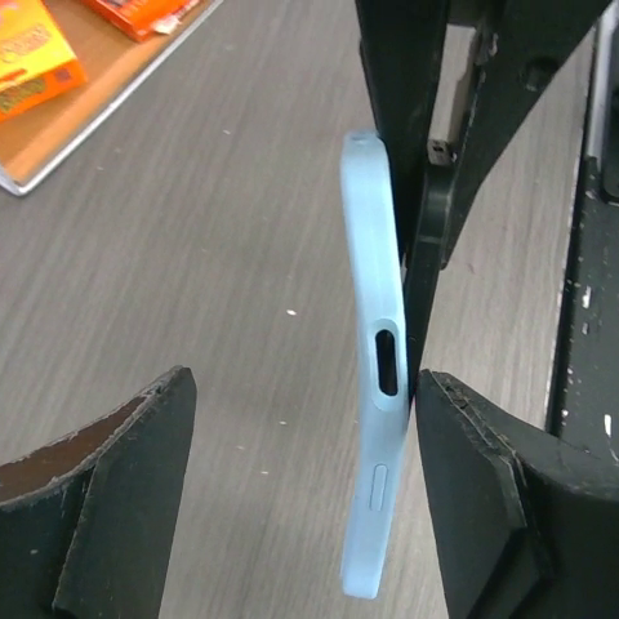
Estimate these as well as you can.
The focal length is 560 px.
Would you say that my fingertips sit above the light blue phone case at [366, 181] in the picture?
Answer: No.
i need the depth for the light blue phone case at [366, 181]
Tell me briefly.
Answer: The light blue phone case sits about 130mm away.
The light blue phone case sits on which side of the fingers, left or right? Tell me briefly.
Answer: Right, no doubt.
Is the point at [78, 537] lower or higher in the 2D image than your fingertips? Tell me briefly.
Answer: The point at [78, 537] is lower in the 2D image.
